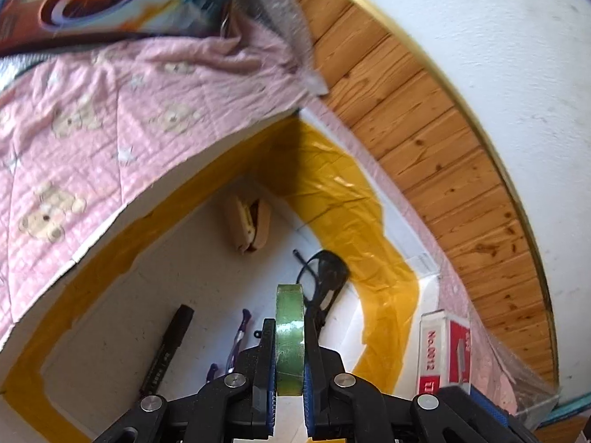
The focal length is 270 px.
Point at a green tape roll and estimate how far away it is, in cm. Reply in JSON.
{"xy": [290, 326], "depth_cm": 9.5}
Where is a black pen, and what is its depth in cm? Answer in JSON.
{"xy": [169, 348], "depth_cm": 18.7}
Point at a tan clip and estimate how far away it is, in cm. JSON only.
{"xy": [248, 225], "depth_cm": 25.9}
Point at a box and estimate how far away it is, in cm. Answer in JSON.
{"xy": [70, 269], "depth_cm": 8.4}
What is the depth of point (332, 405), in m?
0.07
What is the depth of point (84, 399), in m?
0.14
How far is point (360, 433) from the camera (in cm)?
5.6
